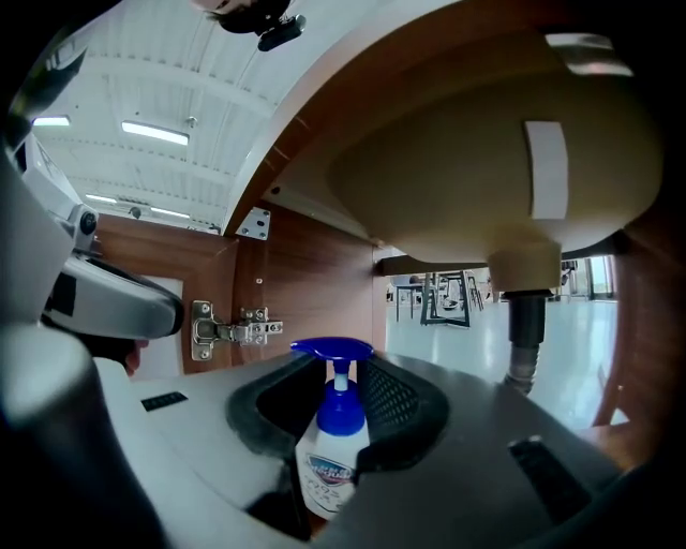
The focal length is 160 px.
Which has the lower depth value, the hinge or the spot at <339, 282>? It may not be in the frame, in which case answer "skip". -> the hinge
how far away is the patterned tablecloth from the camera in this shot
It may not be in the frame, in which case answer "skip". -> skip
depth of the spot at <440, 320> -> 58.4 inches
